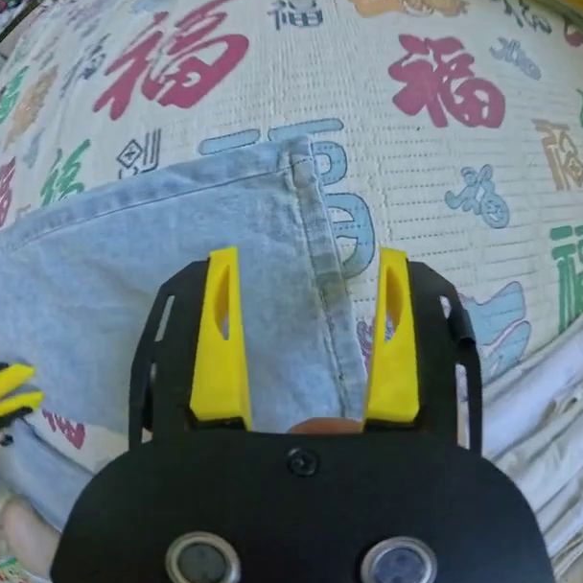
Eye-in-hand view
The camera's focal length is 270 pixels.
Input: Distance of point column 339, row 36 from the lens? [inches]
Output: 8 in
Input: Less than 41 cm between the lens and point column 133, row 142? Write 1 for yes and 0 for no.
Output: 1
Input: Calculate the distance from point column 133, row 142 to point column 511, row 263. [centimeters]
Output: 37 cm
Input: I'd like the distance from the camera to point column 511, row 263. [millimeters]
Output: 174 mm
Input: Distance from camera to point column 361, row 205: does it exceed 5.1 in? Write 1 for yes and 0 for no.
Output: 1
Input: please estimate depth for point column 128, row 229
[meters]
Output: 0.21 m
